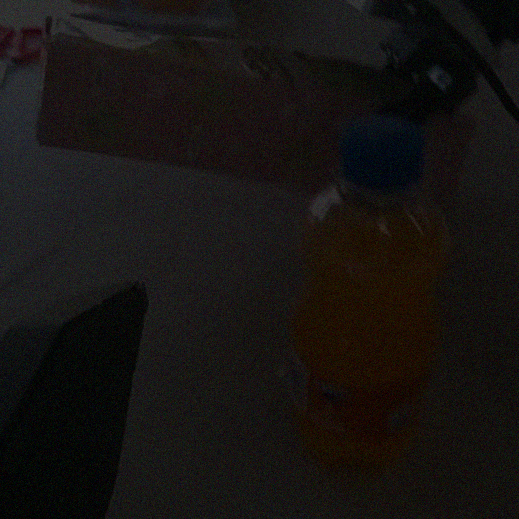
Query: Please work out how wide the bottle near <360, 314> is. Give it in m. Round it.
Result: 0.05
